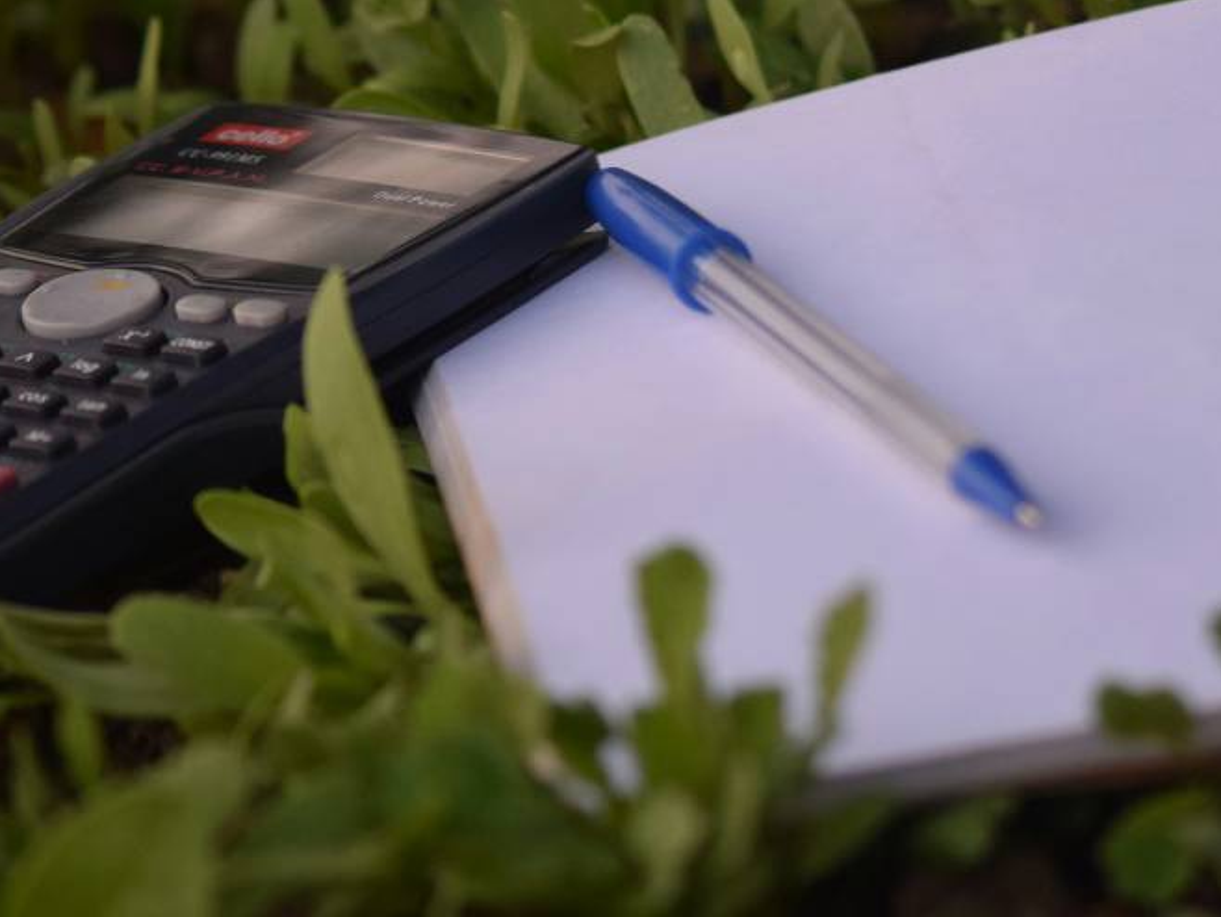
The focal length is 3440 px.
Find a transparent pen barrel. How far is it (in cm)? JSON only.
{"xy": [830, 361], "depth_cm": 74.2}
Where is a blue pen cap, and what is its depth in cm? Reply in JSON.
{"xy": [659, 229], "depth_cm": 79.1}
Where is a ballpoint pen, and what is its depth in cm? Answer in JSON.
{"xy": [802, 338], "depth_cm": 75.0}
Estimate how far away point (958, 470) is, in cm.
70.1
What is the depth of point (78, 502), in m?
0.75
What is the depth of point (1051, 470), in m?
0.71
